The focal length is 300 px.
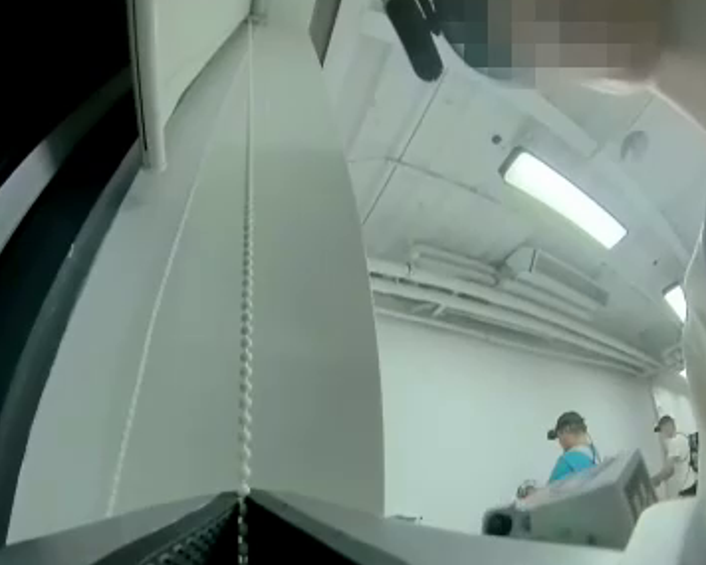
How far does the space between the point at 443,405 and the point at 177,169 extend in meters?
2.543

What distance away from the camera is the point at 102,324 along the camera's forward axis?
0.149 meters

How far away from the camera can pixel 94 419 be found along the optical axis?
114 millimetres

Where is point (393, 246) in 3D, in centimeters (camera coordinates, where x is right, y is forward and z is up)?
(31.0, 241.9, 27.2)

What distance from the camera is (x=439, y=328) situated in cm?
277.6

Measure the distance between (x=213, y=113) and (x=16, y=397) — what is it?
1.327 feet

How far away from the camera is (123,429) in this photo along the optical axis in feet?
0.393

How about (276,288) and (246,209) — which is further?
(246,209)

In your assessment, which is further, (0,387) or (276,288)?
(276,288)

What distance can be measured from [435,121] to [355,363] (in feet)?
5.896

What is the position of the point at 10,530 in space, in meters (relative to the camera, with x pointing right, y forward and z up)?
(-0.173, 0.052, -0.129)

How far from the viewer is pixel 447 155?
1.849 meters

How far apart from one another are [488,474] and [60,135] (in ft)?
9.893

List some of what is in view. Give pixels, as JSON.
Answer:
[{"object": "chain", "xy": [248, 242]}]

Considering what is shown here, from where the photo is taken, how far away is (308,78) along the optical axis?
1.859ft

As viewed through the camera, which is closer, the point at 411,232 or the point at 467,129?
the point at 467,129

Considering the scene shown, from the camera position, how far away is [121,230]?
7.79 inches

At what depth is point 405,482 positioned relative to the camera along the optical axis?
190.2 centimetres
